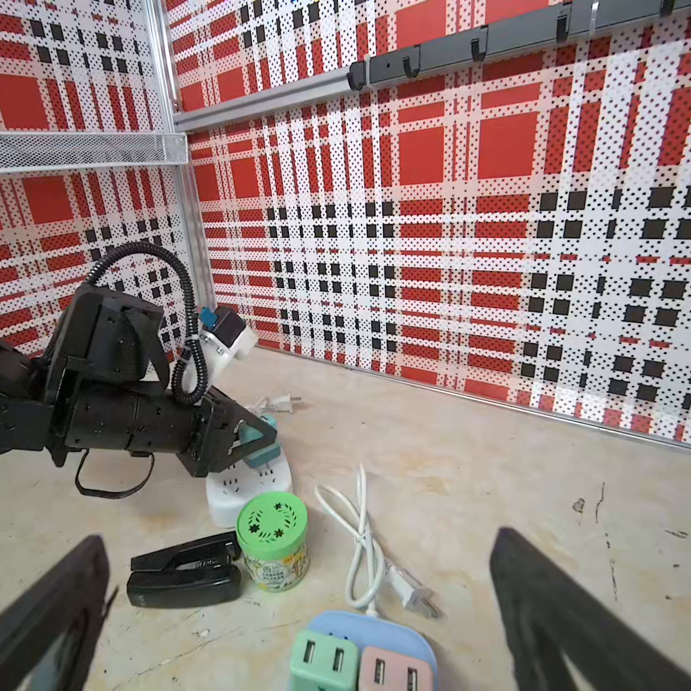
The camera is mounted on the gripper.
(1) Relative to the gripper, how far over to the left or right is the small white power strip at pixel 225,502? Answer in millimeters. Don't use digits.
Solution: seventy millimetres left
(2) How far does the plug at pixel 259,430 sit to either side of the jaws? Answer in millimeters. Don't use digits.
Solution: thirty-four millimetres left
